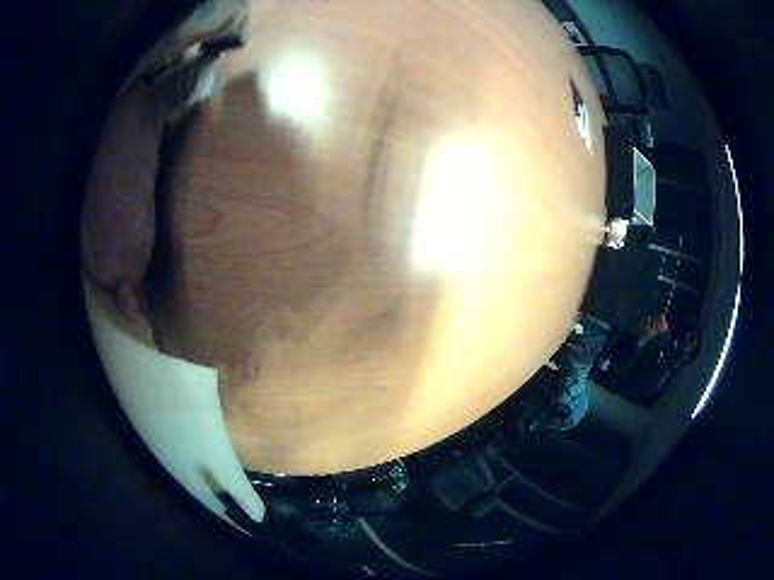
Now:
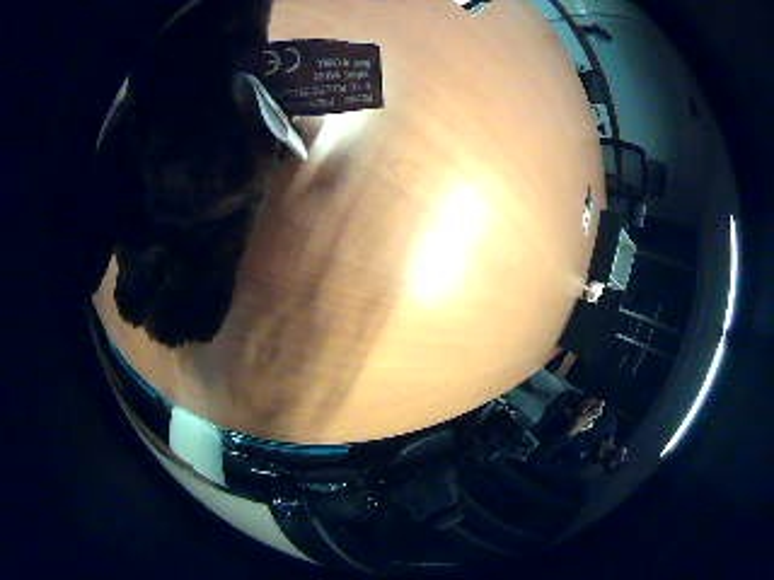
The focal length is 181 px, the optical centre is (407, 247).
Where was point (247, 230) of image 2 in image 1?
moved
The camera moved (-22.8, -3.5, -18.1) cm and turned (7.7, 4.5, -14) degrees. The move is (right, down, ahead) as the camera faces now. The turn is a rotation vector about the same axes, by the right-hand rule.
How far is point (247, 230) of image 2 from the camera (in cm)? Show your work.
In image 1: it moved, so can't triangulate
Depth ≈ 8.7 cm
